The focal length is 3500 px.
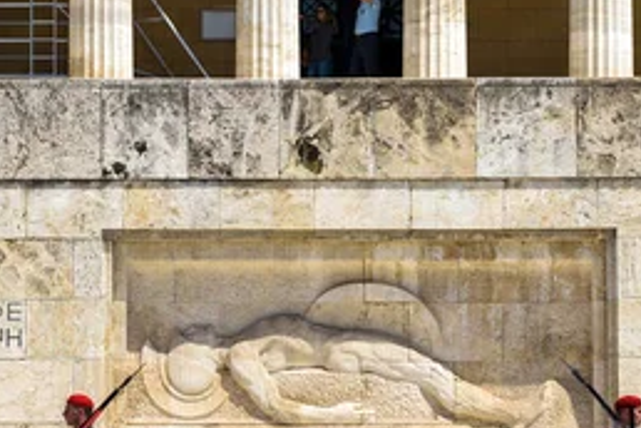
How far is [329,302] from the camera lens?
39.1m

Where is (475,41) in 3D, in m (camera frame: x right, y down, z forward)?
(2.12, -2.36, 47.90)

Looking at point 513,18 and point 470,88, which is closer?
point 470,88

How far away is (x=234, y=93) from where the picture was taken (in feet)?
128

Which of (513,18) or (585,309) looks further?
(513,18)

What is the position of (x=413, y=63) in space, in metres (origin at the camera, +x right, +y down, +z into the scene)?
(1.14, -1.84, 42.94)

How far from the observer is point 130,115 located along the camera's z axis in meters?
38.9

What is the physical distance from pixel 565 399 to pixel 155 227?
195 inches

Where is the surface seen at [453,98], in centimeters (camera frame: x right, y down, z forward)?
(149, -129, 3915)

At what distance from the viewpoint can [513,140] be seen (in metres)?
39.0

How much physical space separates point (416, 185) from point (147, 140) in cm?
303

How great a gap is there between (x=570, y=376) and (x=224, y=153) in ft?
15.0

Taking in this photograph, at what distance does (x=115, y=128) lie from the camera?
39.0 m

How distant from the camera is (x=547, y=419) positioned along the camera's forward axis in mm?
38970

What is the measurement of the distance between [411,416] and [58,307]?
4.10 m

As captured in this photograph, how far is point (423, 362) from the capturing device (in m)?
39.0

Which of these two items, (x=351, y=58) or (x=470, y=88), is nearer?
(x=470, y=88)

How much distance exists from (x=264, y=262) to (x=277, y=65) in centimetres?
419

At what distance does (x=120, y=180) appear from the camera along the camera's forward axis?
38899 millimetres

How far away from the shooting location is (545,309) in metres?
39.2

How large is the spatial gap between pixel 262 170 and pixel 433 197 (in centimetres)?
193
